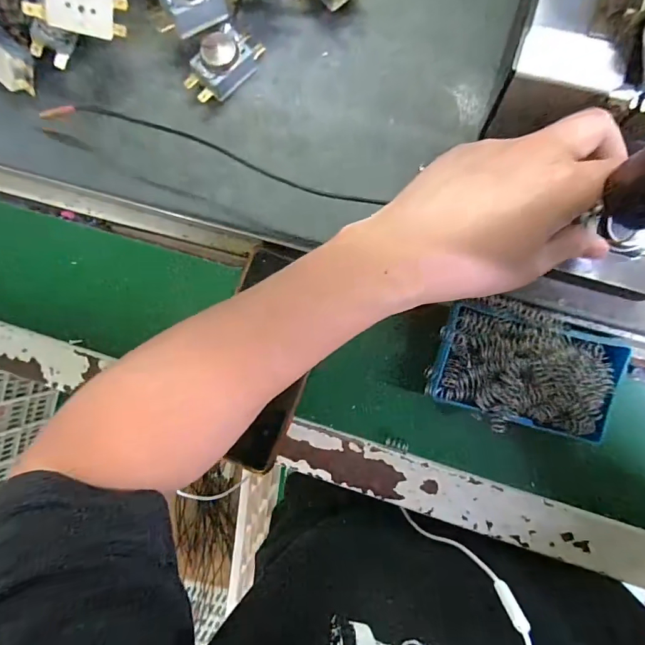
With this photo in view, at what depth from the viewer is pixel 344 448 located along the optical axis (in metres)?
0.334

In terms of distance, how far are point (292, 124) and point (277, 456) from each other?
0.249 metres

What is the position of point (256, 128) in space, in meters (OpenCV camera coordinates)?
(-0.048, -0.141, 0.316)

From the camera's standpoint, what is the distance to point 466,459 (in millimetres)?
328

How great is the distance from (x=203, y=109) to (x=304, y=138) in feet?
0.258

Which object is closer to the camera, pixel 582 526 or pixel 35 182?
pixel 582 526

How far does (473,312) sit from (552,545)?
180 millimetres

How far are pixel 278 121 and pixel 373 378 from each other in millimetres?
204

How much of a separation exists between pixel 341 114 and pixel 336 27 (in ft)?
0.203

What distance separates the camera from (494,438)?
1.066ft

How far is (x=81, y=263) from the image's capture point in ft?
1.223

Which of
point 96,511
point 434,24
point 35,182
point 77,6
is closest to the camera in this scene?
point 96,511

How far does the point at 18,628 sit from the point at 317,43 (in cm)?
36.5

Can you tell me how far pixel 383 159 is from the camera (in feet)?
0.991

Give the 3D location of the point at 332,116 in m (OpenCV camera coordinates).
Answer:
(0.007, -0.146, 0.308)

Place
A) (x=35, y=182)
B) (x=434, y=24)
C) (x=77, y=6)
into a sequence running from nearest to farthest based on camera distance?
(x=77, y=6) < (x=434, y=24) < (x=35, y=182)

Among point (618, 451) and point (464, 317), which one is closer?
point (464, 317)

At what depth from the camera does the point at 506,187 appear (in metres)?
0.195

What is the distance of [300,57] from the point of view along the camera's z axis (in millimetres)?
311

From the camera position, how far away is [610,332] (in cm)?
29.1

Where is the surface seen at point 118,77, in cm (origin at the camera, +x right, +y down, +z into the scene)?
(-15.7, -18.7, 33.3)

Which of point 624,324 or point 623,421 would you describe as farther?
point 623,421

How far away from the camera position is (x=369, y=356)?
33.6 cm
